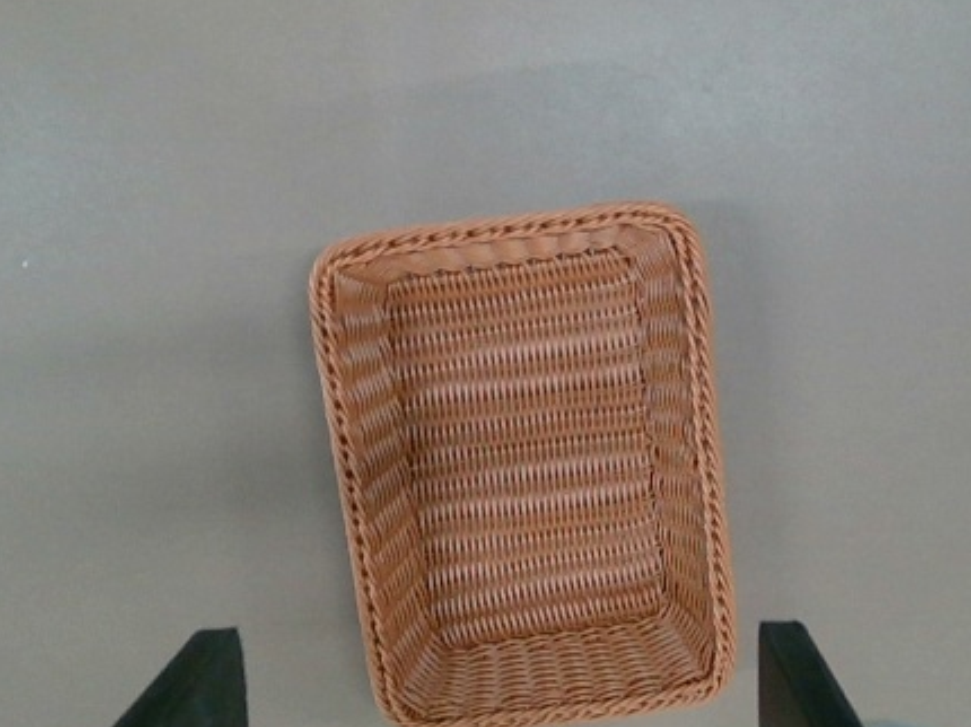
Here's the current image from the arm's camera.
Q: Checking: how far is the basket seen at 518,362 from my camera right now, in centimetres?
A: 60.1cm from the camera.
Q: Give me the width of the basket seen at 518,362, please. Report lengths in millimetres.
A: Just about 241mm.
